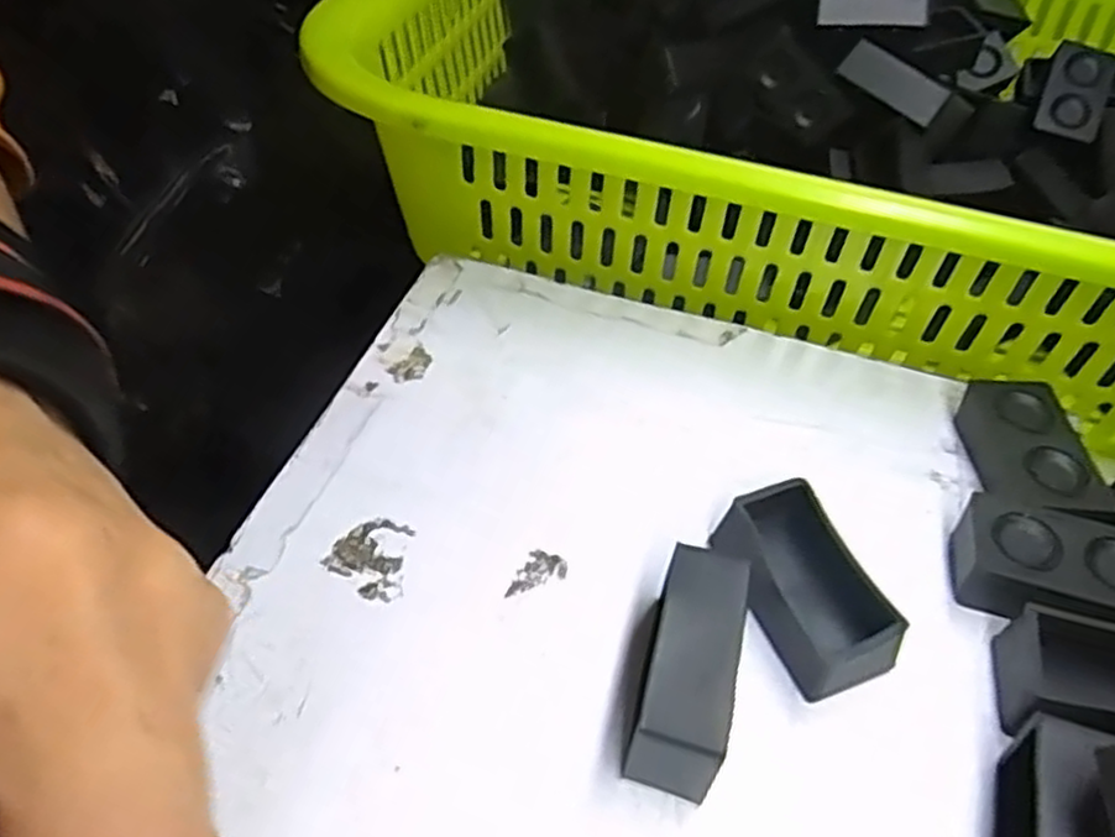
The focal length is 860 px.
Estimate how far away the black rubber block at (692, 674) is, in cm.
16.8
